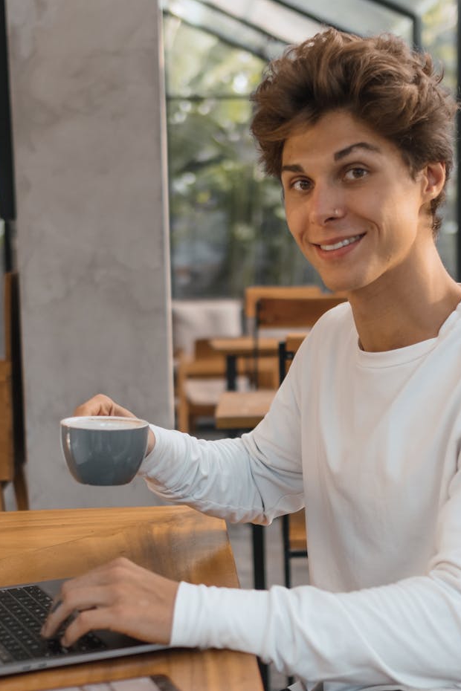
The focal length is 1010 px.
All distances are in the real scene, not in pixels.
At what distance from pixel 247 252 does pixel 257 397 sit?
5176mm

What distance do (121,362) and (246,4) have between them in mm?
5444

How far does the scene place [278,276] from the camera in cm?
823

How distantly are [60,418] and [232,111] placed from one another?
5.93 meters

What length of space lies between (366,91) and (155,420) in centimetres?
148

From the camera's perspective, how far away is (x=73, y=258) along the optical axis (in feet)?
8.21

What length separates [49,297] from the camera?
252 cm

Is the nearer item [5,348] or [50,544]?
[50,544]

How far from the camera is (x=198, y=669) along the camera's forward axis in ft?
2.80

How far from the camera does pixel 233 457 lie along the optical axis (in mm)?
1454

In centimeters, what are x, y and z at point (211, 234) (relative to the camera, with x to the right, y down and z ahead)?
(-15, -90, 818)

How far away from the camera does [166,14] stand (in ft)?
25.5

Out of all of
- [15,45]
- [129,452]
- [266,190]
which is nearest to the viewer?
[129,452]

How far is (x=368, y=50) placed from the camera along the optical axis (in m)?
1.18

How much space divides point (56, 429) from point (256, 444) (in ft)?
3.81

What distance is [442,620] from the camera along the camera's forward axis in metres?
0.91

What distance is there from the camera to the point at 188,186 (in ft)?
26.6

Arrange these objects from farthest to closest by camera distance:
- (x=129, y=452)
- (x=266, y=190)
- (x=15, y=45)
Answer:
(x=266, y=190) → (x=15, y=45) → (x=129, y=452)

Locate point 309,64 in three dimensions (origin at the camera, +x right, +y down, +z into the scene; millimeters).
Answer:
(93, -332, 1199)

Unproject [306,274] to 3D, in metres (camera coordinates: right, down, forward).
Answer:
(0.62, -0.58, 8.23)

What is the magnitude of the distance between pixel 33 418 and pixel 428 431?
5.27ft

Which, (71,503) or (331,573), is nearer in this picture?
(331,573)

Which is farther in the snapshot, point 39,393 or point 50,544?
point 39,393
